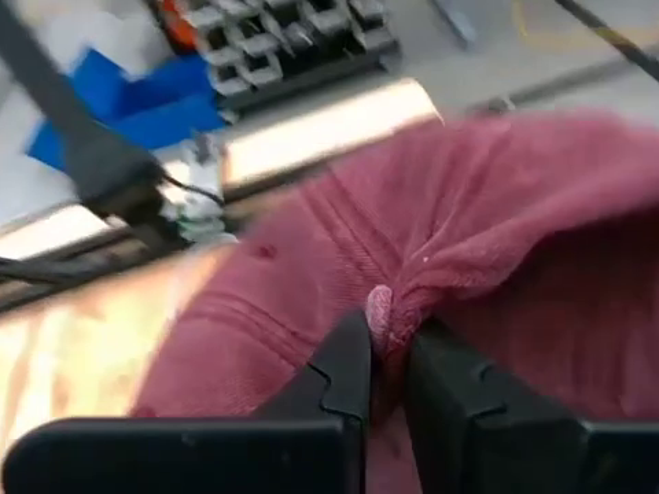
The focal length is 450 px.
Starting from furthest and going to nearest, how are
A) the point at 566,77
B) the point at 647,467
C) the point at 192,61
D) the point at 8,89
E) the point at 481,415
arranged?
the point at 8,89 > the point at 192,61 > the point at 566,77 > the point at 481,415 > the point at 647,467

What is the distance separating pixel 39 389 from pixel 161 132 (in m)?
1.877

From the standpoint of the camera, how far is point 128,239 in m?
0.594

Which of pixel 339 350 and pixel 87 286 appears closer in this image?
pixel 339 350

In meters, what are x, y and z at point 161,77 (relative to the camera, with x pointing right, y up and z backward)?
(-0.879, 0.887, -2.318)

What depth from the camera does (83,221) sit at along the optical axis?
64.8cm

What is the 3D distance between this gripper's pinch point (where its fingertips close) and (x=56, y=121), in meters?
0.478

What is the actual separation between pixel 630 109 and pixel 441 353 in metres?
1.969

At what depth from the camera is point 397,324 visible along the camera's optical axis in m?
0.094

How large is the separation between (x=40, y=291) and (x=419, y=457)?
25.24 inches

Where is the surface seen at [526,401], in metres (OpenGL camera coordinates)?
(0.027, -0.021, -0.060)

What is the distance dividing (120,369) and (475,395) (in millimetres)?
509

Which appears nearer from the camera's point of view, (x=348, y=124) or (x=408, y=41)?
(x=348, y=124)

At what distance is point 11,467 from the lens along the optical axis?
3.6 centimetres

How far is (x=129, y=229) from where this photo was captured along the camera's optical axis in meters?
0.592

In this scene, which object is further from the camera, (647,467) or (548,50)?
(548,50)

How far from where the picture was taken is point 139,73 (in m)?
2.529

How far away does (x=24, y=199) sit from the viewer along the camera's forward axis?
2282 millimetres

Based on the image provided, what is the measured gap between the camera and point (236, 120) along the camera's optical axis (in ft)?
7.233

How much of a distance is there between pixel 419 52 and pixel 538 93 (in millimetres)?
674

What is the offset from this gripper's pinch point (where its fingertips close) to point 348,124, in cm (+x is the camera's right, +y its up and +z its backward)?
(1.4, 18.9, -50.3)

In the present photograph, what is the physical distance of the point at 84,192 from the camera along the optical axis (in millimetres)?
455

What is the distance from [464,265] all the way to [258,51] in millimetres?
2145

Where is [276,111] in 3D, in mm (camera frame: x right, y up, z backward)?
(-258, 662, -2171)

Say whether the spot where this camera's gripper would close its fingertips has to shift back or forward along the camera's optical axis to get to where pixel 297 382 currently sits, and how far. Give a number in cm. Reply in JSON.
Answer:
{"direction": "back", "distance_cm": 4.2}

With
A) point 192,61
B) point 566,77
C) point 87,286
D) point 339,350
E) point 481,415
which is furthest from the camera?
point 192,61

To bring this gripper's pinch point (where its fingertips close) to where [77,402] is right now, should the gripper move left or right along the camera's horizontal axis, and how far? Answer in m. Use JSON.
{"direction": "left", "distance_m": 0.285}
